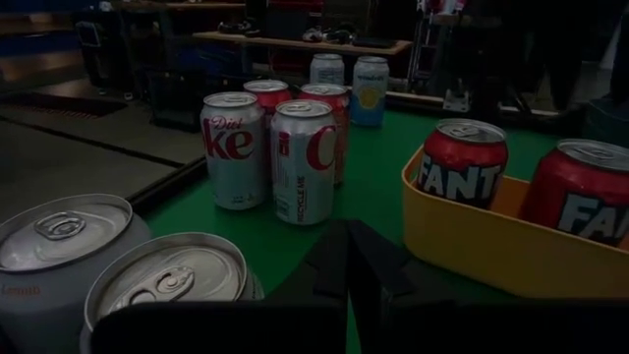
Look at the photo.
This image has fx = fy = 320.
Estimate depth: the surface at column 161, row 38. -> Looks like 342.4 cm.
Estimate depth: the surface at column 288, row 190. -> Looks like 32.1 cm.
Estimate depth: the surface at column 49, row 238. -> Looks like 13.7 cm.
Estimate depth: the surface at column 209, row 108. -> Looks like 31.5 cm.
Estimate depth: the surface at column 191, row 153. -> Looks like 264.1 cm.
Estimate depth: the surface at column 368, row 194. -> Looks like 40.9 cm.
